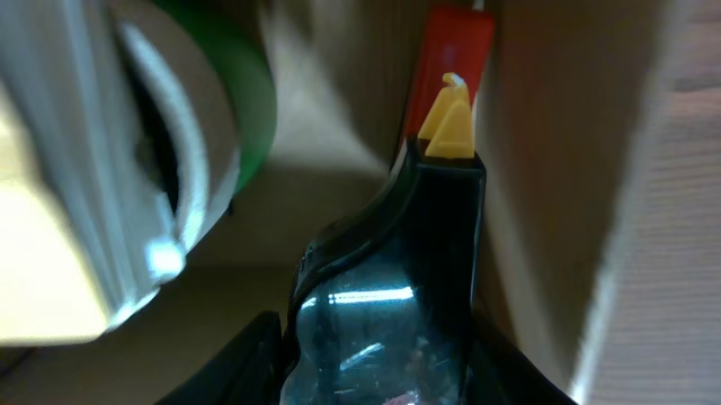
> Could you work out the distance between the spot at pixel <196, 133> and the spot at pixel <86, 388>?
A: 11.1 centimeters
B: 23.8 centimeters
A
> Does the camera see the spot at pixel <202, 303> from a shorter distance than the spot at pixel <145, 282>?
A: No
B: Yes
A
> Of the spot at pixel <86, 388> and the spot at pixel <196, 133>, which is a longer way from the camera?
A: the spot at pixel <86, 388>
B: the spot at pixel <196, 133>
A
